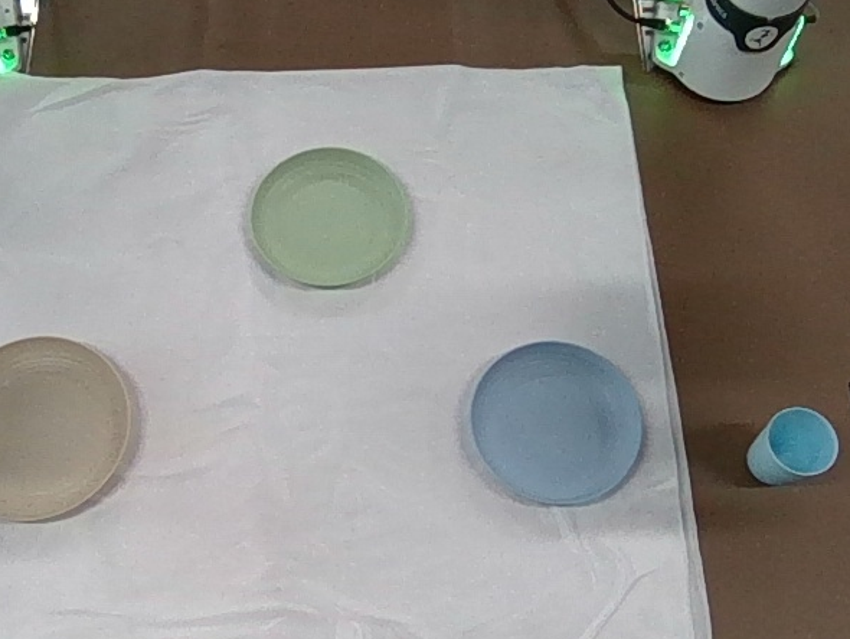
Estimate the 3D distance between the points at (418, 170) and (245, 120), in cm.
24.0
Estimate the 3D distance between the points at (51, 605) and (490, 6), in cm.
98.7
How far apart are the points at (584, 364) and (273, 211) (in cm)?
43.2
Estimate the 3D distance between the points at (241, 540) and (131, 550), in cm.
12.3
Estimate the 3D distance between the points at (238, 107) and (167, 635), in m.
0.690
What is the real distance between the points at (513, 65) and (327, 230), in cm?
36.2
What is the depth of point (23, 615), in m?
1.047
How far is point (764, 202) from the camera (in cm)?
121.4
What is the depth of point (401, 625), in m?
1.025
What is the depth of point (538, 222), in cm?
121.4
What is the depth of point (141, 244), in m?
1.206
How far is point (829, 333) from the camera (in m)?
1.153
